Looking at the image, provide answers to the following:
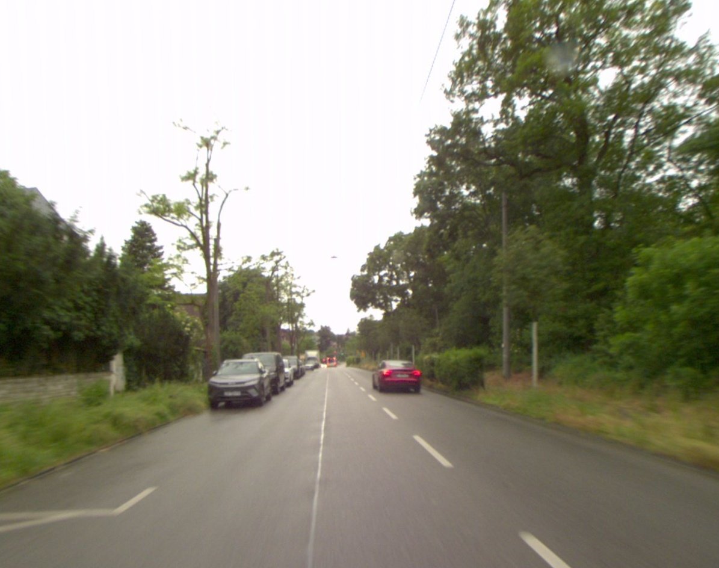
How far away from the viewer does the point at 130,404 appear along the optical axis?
44.4 ft

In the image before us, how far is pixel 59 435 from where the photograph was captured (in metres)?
8.84

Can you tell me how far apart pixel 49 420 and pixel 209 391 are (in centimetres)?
1061

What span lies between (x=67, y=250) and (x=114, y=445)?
5.43 m

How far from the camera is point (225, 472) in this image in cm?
786

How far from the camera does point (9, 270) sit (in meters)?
12.2

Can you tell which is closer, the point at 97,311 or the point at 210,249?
the point at 97,311

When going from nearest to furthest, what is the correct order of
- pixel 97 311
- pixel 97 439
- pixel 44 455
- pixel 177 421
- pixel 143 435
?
pixel 44 455 < pixel 97 439 < pixel 143 435 < pixel 177 421 < pixel 97 311

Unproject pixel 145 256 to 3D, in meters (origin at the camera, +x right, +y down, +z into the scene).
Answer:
(-23.49, -3.03, 59.43)

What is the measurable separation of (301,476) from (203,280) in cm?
2206

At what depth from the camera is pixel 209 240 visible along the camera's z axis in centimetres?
2515

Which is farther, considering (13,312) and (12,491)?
(13,312)

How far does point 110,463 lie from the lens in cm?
884

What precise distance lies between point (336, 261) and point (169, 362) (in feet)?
36.7

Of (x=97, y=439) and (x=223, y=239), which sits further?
(x=223, y=239)

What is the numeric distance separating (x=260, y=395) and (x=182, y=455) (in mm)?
8278

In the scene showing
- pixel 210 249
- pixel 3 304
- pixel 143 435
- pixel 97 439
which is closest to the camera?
pixel 97 439

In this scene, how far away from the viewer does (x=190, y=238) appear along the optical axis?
26227 millimetres

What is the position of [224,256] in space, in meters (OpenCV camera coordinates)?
(-6.47, -1.28, 26.07)

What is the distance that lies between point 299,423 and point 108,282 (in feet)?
27.1

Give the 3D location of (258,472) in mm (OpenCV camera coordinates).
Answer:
(-1538, 2804, 7822)

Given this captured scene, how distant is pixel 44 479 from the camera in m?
7.55

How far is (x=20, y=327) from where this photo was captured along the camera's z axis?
1352 centimetres
